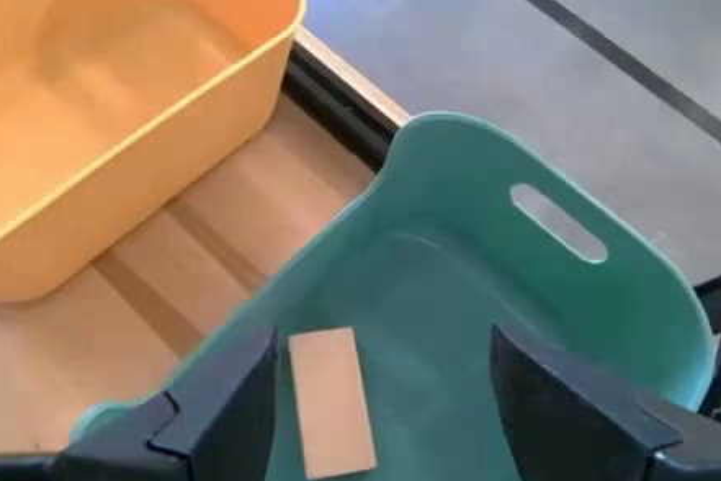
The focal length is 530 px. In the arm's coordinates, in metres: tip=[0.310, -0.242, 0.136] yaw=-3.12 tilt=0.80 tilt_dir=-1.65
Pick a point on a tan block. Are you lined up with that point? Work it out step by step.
Tan block: at (331, 401)
Going straight down, the gripper lands at: (336, 426)
Error right in the picture ≈ -0.003 m
Error up in the picture ≈ 0.010 m
Picture right, in the arm's axes = (cos(yaw), sin(yaw)) = (cos(-3.12), sin(-3.12)) = (-1.000, -0.022)
Picture up, in the arm's axes = (-sin(yaw), cos(yaw)) = (0.022, -1.000)
Move = error right · picture right + error up · picture up = -0.003 · (-1.000, -0.022) + 0.010 · (0.022, -1.000) = (0.003, -0.010) m
Goal = tip + move = (0.310, -0.242) + (0.003, -0.010) = (0.313, -0.252) m
Length of the move = √(0.003² + (-0.010)²) = 0.010 m
Lined up (within 0.02 m)? 0.010 < 0.02, so yes
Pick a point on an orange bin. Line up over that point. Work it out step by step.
Orange bin: at (53, 107)
Going straight down, the gripper lands at: (336, 426)
Error right in the picture ≈ -0.153 m
Error up in the picture ≈ 0.162 m
Picture right, in the arm's axes = (cos(yaw), sin(yaw)) = (cos(-3.12), sin(-3.12)) = (-1.000, -0.022)
Picture up, in the arm's axes = (-sin(yaw), cos(yaw)) = (0.022, -1.000)
Move = error right · picture right + error up · picture up = -0.153 · (-1.000, -0.022) + 0.162 · (0.022, -1.000) = (0.157, -0.159) m
Goal = tip + move = (0.310, -0.242) + (0.157, -0.159) = (0.467, -0.401) m
Length of the move = √(0.157² + (-0.159)²) = 0.223 m
Lined up before moving (within 0.02 m)? 0.223 ≥ 0.02, so no
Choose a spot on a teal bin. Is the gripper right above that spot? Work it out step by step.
Teal bin: at (592, 336)
Going straight down, the gripper lands at: (336, 426)
Error right in the picture ≈ 0.115 m
Error up in the picture ≈ 0.039 m
Picture right, in the arm's axes = (cos(yaw), sin(yaw)) = (cos(-3.12), sin(-3.12)) = (-1.000, -0.022)
Picture up, in the arm's axes = (-sin(yaw), cos(yaw)) = (0.022, -1.000)
Move = error right · picture right + error up · picture up = 0.115 · (-1.000, -0.022) + 0.039 · (0.022, -1.000) = (-0.114, -0.042) m
Goal = tip + move = (0.310, -0.242) + (-0.114, -0.042) = (0.196, -0.284) m
Length of the move = √((-0.114)² + (-0.042)²) = 0.121 m
Lined up (within 0.02 m)? 0.121 ≥ 0.02, so no
